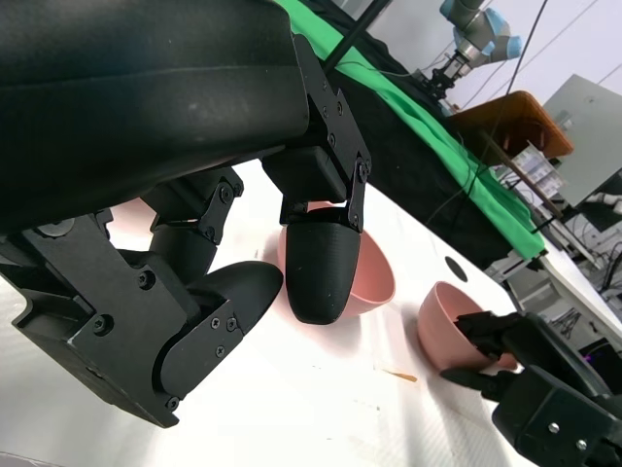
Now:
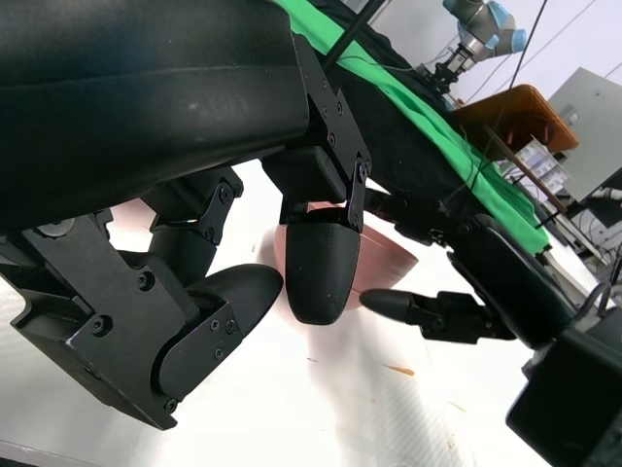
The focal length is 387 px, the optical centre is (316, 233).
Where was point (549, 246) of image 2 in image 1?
[545, 251]
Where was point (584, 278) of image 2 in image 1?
[579, 282]
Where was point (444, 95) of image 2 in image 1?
[440, 101]
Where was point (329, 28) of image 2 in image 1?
[329, 34]
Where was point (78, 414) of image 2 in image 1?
[86, 425]
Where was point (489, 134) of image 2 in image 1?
[486, 140]
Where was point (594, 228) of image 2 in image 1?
[587, 232]
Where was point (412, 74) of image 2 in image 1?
[409, 79]
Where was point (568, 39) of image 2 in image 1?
[561, 46]
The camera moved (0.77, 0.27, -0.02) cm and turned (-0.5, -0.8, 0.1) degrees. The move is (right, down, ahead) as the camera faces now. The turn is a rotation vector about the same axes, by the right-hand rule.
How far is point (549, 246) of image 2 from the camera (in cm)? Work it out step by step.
In image 1: (545, 251)
Lens distortion: small
Without the rotation = (545, 251) rotated by (0.5, 0.8, -0.1) degrees = (552, 247)
Shift in x = 552 - 549 = 3 px, too small to triangulate
Depth ~ 107.9 cm
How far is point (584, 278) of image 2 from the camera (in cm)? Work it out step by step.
In image 1: (579, 282)
Lens distortion: small
Without the rotation = (579, 282) rotated by (0.5, 0.8, -0.1) degrees = (587, 279)
Shift in x = 587 - 584 = 3 px, too small to triangulate
Depth ~ 137.3 cm
